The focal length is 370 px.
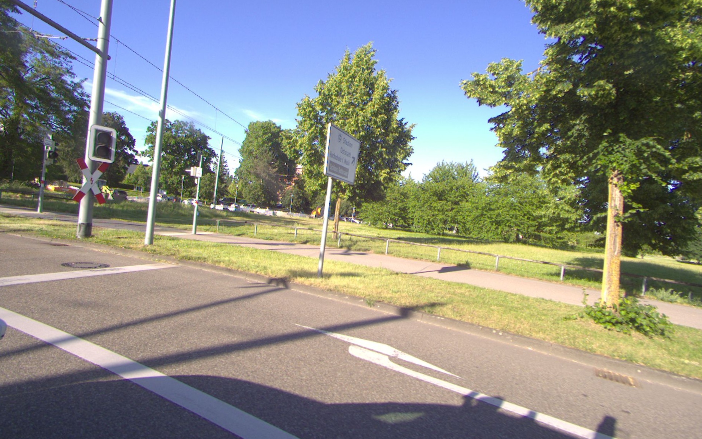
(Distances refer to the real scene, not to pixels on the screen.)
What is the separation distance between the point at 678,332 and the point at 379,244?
13971 mm

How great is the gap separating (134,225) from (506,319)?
1765cm

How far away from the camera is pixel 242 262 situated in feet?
30.4

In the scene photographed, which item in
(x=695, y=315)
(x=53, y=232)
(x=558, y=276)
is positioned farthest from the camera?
(x=558, y=276)

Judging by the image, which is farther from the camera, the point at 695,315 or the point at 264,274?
the point at 695,315

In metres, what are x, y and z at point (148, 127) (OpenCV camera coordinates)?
(-39.61, -17.22, 74.25)

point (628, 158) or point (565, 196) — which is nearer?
point (628, 158)

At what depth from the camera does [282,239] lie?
18.3 metres

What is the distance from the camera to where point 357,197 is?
66.5 feet

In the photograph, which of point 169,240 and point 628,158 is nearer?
point 628,158

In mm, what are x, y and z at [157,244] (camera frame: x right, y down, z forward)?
(-5896, 726, 11463)

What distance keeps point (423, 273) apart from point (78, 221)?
1546 cm

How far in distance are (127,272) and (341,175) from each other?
4.91m

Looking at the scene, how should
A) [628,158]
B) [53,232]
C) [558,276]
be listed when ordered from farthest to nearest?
[558,276] → [53,232] → [628,158]

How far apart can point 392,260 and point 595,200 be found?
7.46 metres

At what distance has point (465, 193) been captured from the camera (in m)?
45.5

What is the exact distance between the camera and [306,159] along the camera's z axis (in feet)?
60.2

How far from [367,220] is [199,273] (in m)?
44.1

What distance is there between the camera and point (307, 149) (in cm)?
1818

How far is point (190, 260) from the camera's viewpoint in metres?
9.09

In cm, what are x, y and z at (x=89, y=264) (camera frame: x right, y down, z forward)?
(-535, 89, 771)

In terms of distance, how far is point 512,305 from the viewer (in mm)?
8295

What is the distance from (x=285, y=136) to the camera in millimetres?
19954
